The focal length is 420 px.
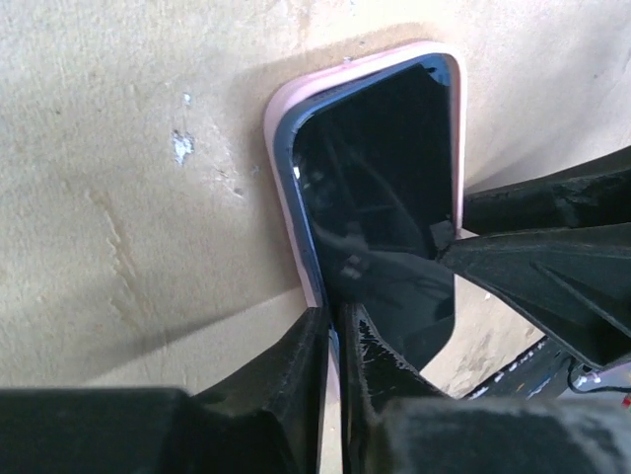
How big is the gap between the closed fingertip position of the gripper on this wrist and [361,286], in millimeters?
13

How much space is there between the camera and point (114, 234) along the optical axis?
0.382ft

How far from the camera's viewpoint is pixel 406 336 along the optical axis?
180 mm

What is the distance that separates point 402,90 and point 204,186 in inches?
2.61

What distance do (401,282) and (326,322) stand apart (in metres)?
0.04

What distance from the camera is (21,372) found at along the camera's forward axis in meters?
0.12

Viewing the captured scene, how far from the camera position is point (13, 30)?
0.291ft

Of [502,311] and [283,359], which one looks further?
[502,311]

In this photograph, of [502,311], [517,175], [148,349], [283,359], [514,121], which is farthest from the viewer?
[502,311]

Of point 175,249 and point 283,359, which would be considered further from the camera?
point 175,249

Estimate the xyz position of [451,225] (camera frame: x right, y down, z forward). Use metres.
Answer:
(0.056, -0.005, 0.170)

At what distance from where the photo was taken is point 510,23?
0.535 feet

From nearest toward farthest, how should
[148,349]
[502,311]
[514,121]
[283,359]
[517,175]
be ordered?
[283,359] → [148,349] → [514,121] → [517,175] → [502,311]

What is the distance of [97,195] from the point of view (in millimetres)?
110

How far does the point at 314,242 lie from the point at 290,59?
53 mm

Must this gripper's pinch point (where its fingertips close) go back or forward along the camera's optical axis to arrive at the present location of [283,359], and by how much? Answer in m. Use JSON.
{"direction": "back", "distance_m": 0.055}

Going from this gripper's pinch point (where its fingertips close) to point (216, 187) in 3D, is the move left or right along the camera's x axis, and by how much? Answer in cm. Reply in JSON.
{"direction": "left", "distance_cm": 3.6}

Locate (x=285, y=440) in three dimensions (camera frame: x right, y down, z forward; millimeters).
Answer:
(-4, 29, 61)

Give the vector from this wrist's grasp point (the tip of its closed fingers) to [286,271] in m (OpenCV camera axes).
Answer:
(-0.018, -0.014, 0.007)

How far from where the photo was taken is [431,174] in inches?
5.94

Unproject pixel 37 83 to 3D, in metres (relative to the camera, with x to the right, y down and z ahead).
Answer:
(-0.057, -0.032, 0.094)

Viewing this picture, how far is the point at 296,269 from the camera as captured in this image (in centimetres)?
15.7

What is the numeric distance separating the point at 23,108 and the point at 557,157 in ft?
0.80

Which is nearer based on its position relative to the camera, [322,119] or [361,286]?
[322,119]

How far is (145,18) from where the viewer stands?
0.10 meters

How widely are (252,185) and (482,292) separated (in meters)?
0.18

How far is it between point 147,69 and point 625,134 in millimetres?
306
